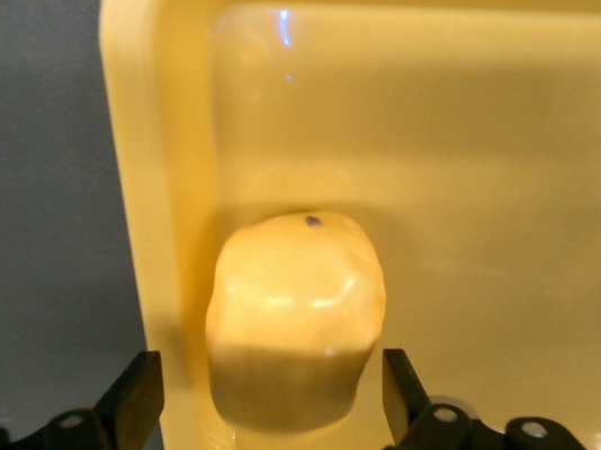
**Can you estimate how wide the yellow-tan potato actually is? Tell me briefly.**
5.8 centimeters or so.

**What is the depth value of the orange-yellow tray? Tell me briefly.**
Around 14.9 centimeters.

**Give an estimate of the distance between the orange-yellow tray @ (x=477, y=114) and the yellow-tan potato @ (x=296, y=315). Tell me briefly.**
I'd say 9.2 centimeters.

